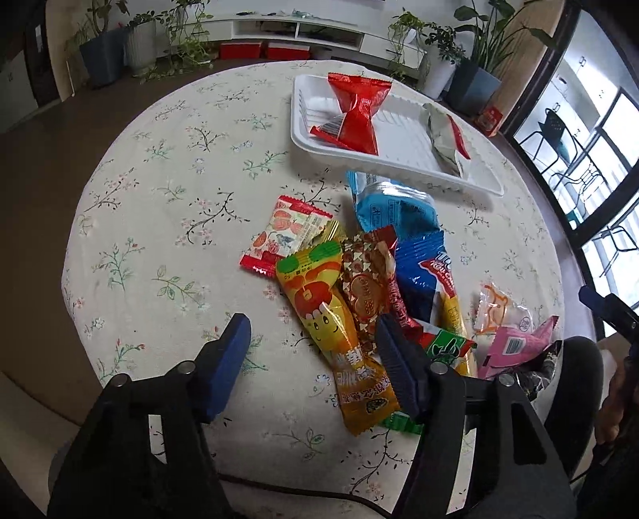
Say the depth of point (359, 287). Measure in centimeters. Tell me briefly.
Approximately 15.5 cm.
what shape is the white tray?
It's a shallow rectangle with rounded corners.
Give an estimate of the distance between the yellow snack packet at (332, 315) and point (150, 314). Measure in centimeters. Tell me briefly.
Just about 12.7 cm.
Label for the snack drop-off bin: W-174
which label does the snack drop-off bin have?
The snack drop-off bin is labeled W-174.
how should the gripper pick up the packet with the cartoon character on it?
Pinch it gently and lift slowly so the wrapper doesn't tear and the contents don't get crushed.
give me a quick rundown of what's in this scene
A table with a floral cloth holds a pile of colorful snack packets and a white tray with a couple more packets in it. Dark gripper parts come in from the bottom of the frame. Potted plants and a glass door are in the background.
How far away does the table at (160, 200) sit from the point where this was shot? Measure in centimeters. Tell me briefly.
19.1 cm from the camera.
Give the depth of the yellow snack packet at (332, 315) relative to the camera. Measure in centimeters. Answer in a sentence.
The depth is 14.6 cm.
